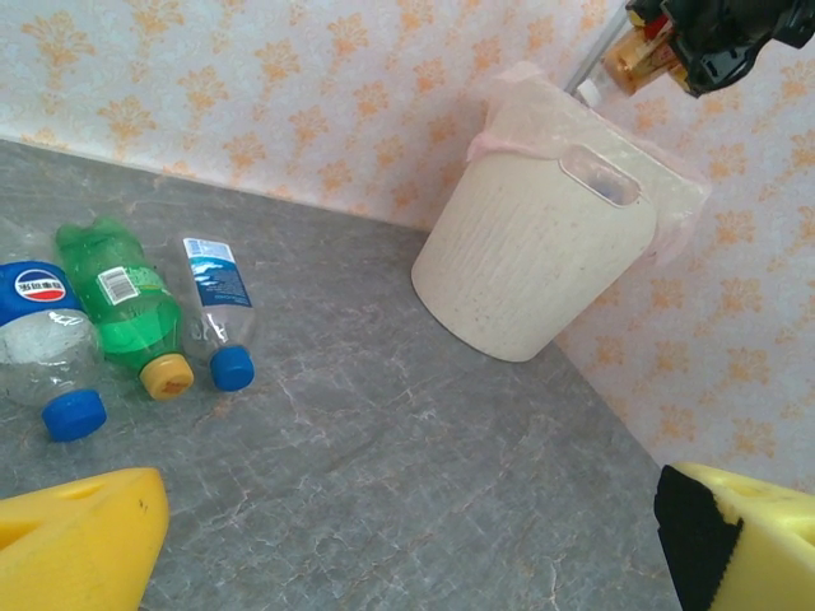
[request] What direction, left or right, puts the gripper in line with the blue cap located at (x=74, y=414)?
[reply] left
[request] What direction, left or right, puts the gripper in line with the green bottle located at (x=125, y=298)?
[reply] left
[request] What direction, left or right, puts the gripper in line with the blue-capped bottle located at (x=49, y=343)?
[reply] left
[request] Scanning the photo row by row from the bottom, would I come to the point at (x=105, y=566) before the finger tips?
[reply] yes
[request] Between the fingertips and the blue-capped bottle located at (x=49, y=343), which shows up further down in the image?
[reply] the fingertips
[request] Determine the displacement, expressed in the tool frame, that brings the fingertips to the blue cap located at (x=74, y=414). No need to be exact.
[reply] 19 cm left, 11 cm down, 16 cm forward
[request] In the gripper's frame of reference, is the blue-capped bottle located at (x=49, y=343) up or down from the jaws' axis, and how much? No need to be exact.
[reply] 8 cm down
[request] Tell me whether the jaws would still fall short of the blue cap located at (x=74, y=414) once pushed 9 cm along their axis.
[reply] yes
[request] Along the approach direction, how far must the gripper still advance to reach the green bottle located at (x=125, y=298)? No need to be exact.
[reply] 24 cm
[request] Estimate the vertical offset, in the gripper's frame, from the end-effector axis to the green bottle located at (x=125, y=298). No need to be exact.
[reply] 7 cm down
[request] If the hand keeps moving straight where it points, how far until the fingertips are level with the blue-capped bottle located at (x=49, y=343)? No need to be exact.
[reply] 19 cm
